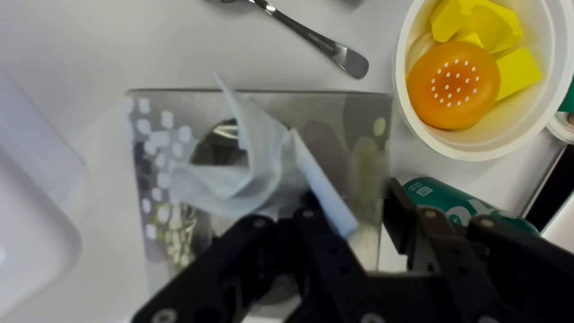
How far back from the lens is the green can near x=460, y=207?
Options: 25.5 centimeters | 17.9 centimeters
25.5 centimeters
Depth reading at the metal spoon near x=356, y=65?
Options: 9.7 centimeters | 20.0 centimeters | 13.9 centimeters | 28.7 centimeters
28.7 centimeters
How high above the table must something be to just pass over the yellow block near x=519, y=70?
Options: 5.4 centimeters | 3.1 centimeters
5.4 centimeters
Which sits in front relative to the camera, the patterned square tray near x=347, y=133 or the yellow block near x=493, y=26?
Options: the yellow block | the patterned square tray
the patterned square tray
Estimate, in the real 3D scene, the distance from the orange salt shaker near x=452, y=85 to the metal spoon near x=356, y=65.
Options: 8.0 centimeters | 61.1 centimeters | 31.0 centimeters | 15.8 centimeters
8.0 centimeters
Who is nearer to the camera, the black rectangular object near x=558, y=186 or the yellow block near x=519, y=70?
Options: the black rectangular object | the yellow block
the yellow block
